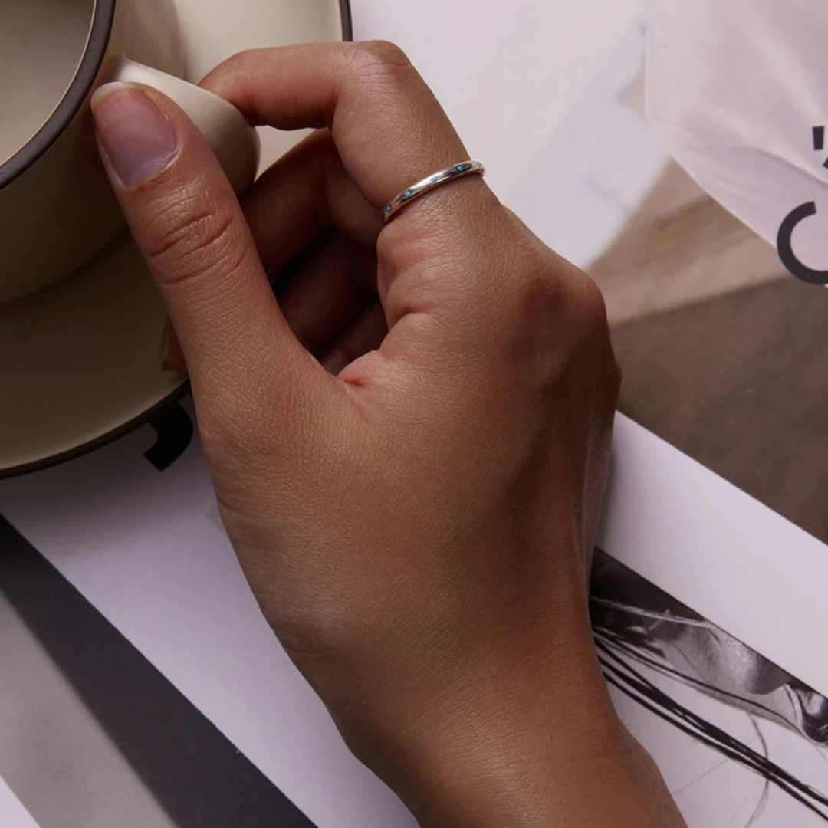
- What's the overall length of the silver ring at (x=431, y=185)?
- 0.019m
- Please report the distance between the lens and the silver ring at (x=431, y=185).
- 0.210m
